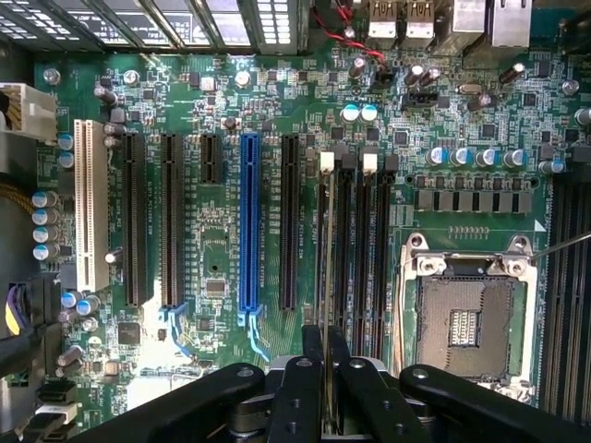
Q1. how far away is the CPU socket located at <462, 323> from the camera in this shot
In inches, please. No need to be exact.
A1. 8 inches.

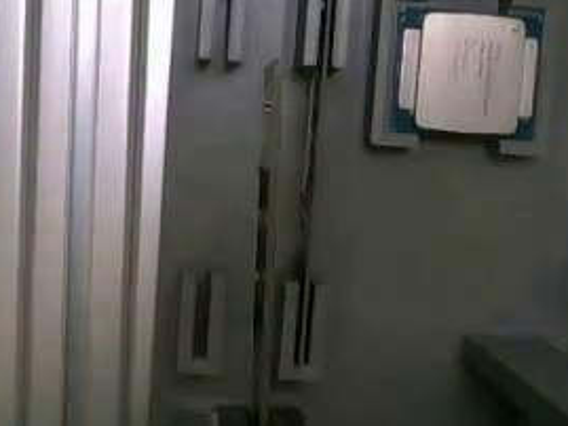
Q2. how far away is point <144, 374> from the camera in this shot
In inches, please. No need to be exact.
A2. 13 inches.

